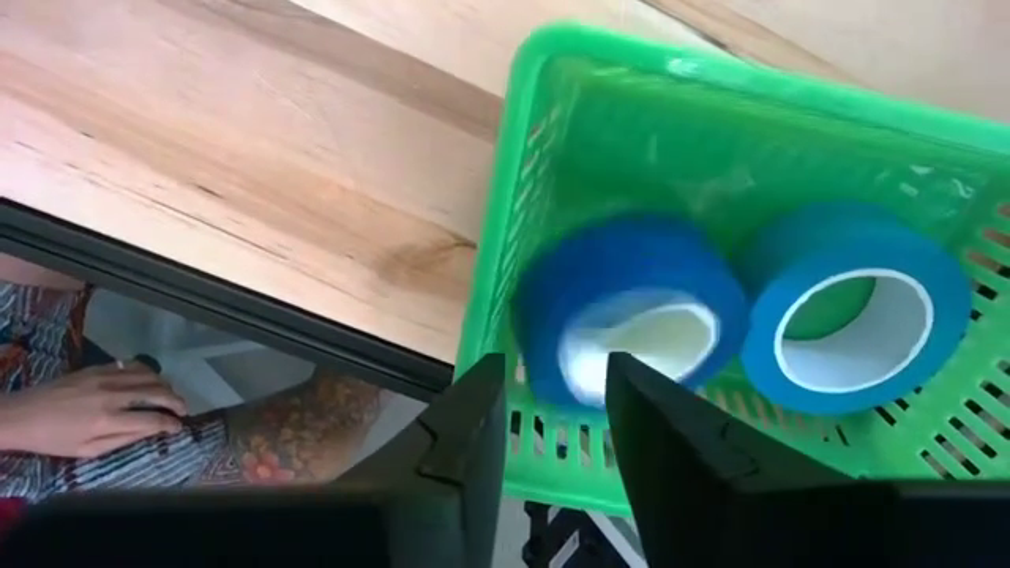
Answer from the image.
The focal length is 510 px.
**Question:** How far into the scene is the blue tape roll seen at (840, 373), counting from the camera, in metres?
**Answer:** That's 0.170 metres.

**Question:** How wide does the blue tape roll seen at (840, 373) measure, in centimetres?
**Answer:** Probably around 6.5 centimetres.

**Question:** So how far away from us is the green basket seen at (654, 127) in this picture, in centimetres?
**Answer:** Maybe 15.1 centimetres.

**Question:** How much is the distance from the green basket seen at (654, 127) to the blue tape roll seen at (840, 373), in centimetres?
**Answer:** Roughly 10.4 centimetres.

